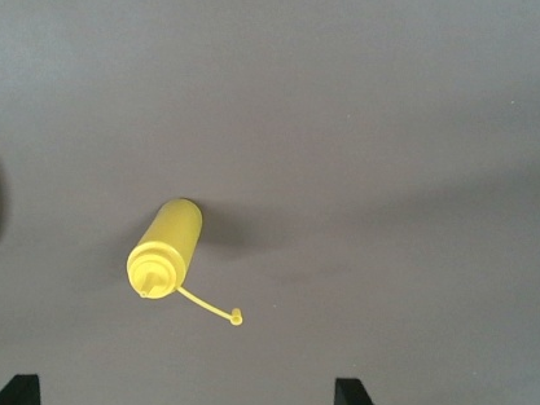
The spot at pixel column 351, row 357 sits 0.581m from the camera.
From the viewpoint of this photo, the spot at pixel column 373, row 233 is 0.538m away.
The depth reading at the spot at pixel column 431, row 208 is 0.532m.
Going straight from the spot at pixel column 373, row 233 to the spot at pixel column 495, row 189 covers 0.128m.
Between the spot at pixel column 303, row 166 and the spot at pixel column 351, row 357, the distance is 0.233m.
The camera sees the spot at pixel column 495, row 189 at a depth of 0.528m.
